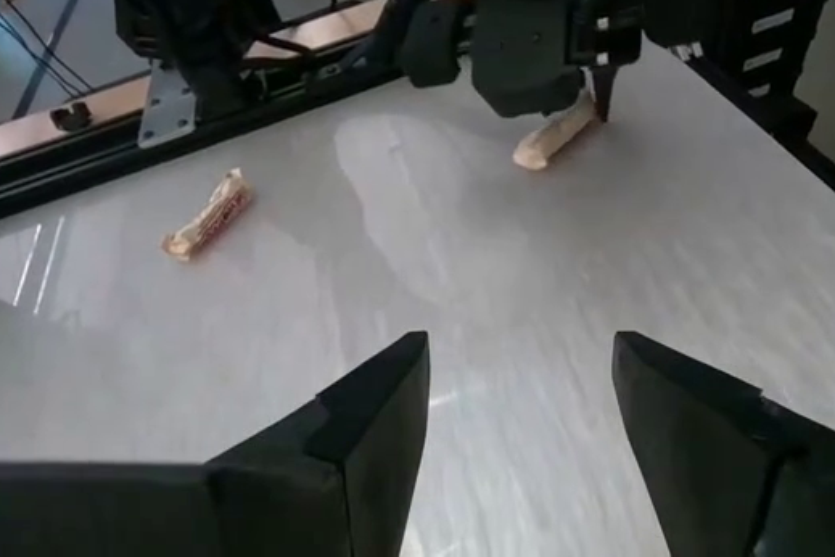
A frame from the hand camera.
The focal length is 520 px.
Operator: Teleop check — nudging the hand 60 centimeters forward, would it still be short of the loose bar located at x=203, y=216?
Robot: no
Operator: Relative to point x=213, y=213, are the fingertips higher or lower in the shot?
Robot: lower
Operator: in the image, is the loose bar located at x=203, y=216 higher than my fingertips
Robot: yes
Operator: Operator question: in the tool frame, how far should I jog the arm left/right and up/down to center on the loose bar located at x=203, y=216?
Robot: left by 20.8 centimeters and down by 3.4 centimeters
